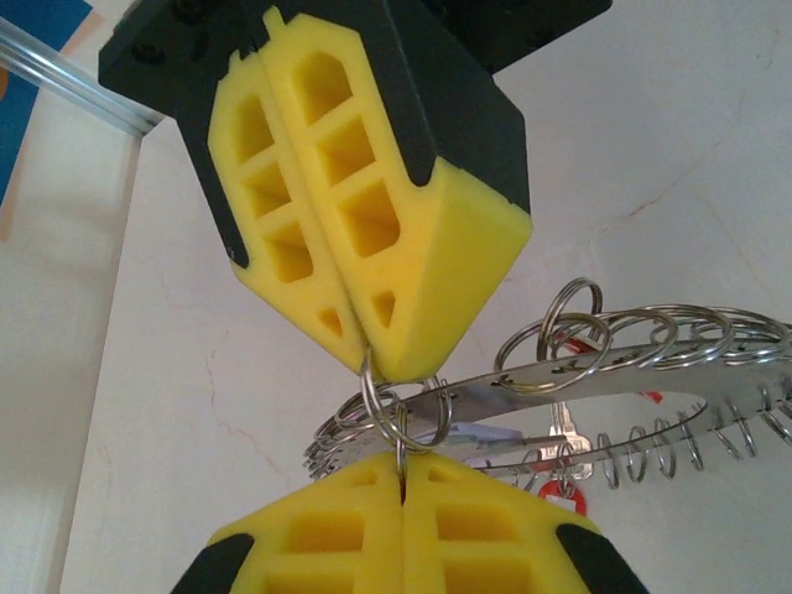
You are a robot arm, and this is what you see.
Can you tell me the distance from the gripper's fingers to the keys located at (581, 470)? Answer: 6.3 in
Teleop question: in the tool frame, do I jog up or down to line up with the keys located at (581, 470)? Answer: down
